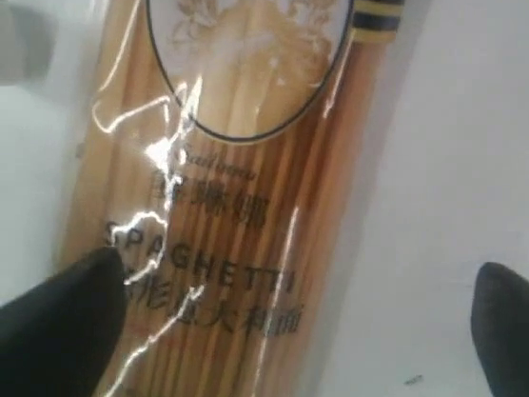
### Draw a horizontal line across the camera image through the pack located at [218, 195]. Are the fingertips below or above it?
Below.

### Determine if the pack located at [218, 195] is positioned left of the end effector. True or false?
True.

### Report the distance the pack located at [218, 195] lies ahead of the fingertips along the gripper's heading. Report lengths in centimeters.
1.9

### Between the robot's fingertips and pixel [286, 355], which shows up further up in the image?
The robot's fingertips.

